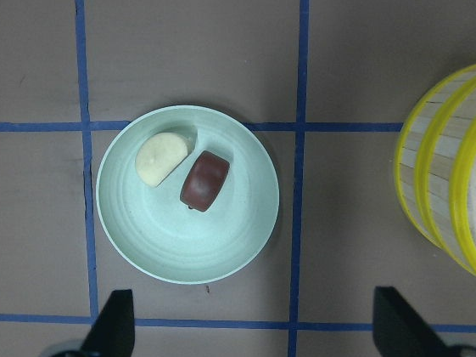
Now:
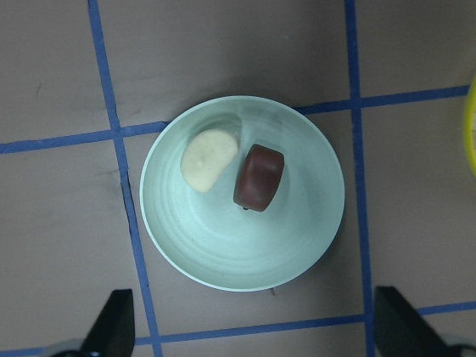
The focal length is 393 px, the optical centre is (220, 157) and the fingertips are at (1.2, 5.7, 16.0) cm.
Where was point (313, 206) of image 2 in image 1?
[252, 214]
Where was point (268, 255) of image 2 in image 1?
[206, 253]
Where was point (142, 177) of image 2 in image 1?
[100, 167]
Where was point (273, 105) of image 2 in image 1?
[225, 118]
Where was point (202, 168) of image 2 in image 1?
[153, 165]
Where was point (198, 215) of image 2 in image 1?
[148, 209]
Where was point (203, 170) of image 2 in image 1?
[154, 167]
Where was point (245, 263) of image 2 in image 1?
[185, 259]
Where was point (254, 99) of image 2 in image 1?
[208, 110]
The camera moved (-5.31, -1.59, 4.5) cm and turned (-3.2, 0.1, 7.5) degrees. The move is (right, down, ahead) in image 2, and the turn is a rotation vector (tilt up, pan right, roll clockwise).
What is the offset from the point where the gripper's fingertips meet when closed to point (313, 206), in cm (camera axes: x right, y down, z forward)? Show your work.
In image 1: (252, 214)
Lens distortion: small
Corrected for the turn = (252, 214) rotated by (3.2, -0.1, -7.5) degrees = (257, 187)
Parallax in x = 257 - 313 = -56 px
Pixels from centre = 257 - 220 = 37 px
Depth = (focal length * move right - pixels from centre * move ahead) / parallax = (393 * (-5.31) - 37 * 4.5) / (-56) = (-2086.83 - 166.5) / (-56) = -2253.33 / (-56) = 40.2 cm
Right of the camera = (x - centre x) * depth / focal length = (313 - 220) * 40.2 / 393 = 9.5 cm
Down from the camera = (y - centre y) * depth / focal length = (206 - 157) * 40.2 / 393 = 5.0 cm
Offset = (right, down, depth) - fingertips = (9.5, 5.0, 40.2) - (1.2, 5.7, 16.0) = (8.3, -0.7, 24.2) cm
Between the fingers? no
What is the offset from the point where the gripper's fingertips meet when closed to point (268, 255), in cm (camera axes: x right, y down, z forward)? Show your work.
In image 1: (206, 253)
Lens distortion: small
Corrected for the turn = (206, 253) rotated by (3.2, -0.1, -7.5) degrees = (217, 231)
Parallax in x = 217 - 268 = -51 px
Pixels from centre = 217 - 220 = -3 px
Depth = (focal length * move right - pixels from centre * move ahead) / parallax = (393 * (-5.31) - (-3) * 4.5) / (-51) = (-2086.83 - (-13.5)) / (-51) = -2073.33 / (-51) = 40.7 cm
Right of the camera = (x - centre x) * depth / focal length = (268 - 220) * 40.7 / 393 = 5.0 cm
Down from the camera = (y - centre y) * depth / focal length = (255 - 157) * 40.7 / 393 = 10.1 cm
Offset = (right, down, depth) - fingertips = (5.0, 10.1, 40.7) - (1.2, 5.7, 16.0) = (3.8, 4.4, 24.7) cm
Between the fingers? no
